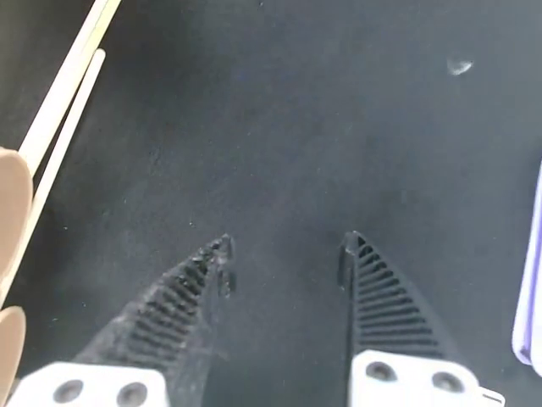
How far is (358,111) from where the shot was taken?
28.5 centimetres

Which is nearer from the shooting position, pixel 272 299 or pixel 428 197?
pixel 272 299

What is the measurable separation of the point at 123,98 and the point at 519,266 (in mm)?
340

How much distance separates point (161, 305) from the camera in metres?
0.099

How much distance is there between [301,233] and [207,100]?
0.109 m

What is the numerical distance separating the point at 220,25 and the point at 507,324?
1.072ft

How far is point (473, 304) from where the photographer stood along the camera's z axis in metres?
0.312

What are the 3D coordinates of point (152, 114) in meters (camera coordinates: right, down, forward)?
(-0.070, -0.051, 0.237)

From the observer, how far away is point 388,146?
29.2 centimetres

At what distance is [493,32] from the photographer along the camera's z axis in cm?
33.0

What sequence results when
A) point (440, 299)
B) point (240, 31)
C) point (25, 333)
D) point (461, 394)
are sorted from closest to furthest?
point (461, 394), point (25, 333), point (240, 31), point (440, 299)

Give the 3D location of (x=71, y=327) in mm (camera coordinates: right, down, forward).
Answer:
(-110, 74, 219)

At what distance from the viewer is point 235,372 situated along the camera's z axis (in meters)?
0.248

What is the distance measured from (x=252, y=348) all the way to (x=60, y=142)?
17.2 cm

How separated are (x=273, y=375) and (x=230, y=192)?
125 millimetres

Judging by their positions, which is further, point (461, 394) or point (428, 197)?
point (428, 197)

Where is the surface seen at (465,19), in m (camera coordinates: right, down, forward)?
(0.166, -0.148, 0.321)

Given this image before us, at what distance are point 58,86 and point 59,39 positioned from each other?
3.1 cm

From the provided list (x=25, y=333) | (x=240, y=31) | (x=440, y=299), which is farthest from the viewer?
(x=440, y=299)

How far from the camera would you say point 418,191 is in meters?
0.300

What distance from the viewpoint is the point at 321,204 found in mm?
273

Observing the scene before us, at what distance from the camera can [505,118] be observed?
331 mm

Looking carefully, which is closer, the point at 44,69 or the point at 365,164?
the point at 44,69
